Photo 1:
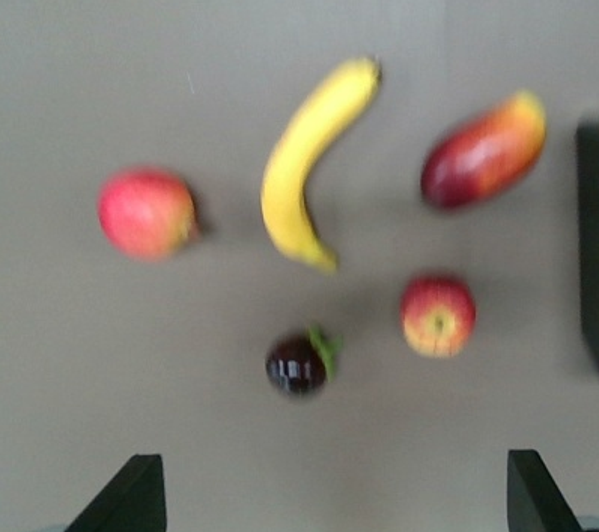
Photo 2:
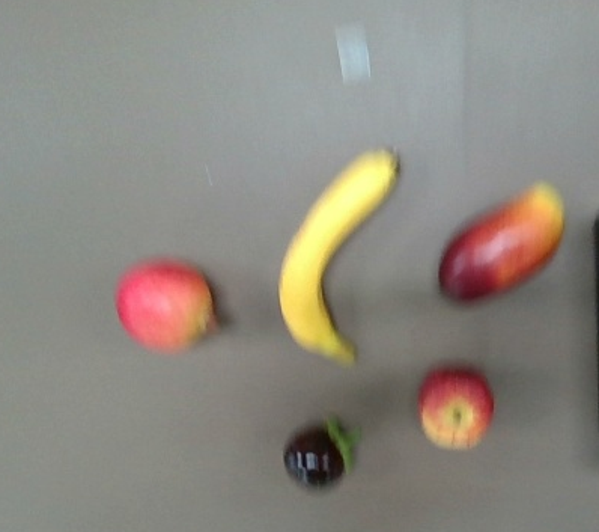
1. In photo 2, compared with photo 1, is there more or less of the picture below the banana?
less
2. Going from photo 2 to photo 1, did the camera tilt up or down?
down
